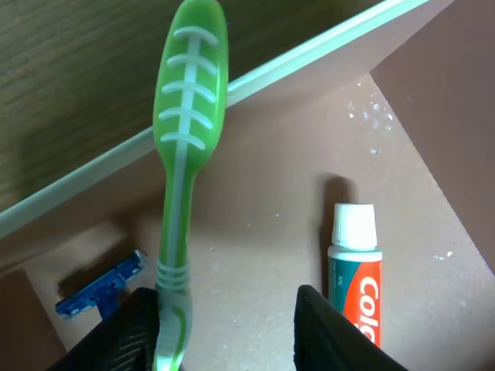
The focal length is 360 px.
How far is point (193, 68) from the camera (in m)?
0.076
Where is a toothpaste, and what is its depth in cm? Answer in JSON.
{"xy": [353, 277], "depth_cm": 14.3}
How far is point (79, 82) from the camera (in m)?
0.170
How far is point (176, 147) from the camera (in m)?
0.076
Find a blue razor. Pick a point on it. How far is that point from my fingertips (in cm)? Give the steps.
Where the fingertips would meet: at (214, 305), depth ~ 9.5 cm
Blue razor: at (101, 290), depth ~ 14.9 cm
Ahead = object depth - fingertip depth = 14.9 - 9.5 = 5.4 cm
Right of the fingertips ~ -4.8 cm
Down from the fingertips ~ 1.3 cm
Straight-line distance = sqrt(ahead**2 + right**2 + down**2) = sqrt(5.4**2 + (-4.8)**2 + 1.3**2) = 7.3 cm
